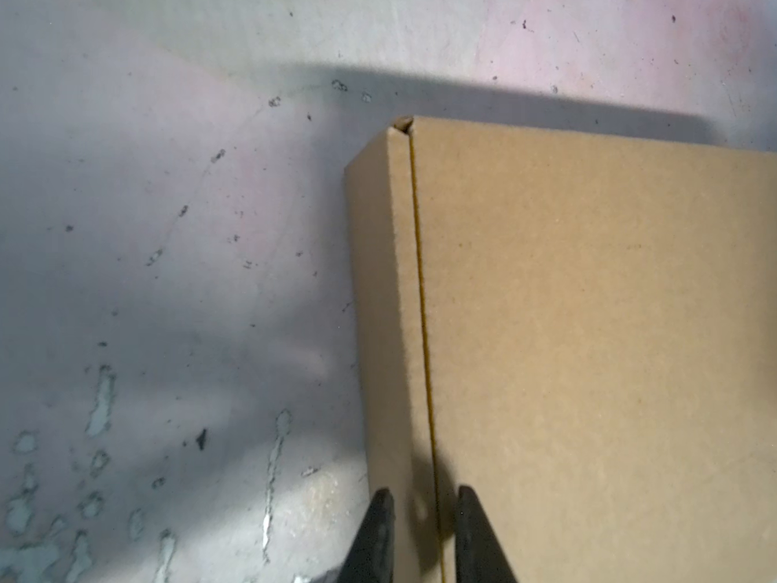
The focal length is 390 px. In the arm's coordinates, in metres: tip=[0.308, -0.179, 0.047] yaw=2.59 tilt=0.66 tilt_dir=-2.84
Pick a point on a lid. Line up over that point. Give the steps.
Lid: at (601, 320)
Where the gripper would land: (416, 506)
Gap right in the picture ~ 0.065 m
Gap up in the picture ~ 0.039 m
Picture right, in the arm's axes = (cos(yaw), sin(yaw)) = (cos(2.59), sin(2.59)) = (-0.852, 0.524)
Picture up, in the arm's axes = (-sin(yaw), cos(yaw)) = (-0.524, -0.852)
Move = gap right * picture right + gap up * picture up = 0.065 * (-0.852, 0.524) + 0.039 * (-0.524, -0.852) = (-0.076, 0.001) m
Target = tip + move = (0.308, -0.179) + (-0.076, 0.001) = (0.232, -0.178) m
Length of the move = sqrt((-0.076)**2 + 0.001**2) = 0.076 m
Lined up already (within 0.02 m)? 0.076 >= 0.02, so no
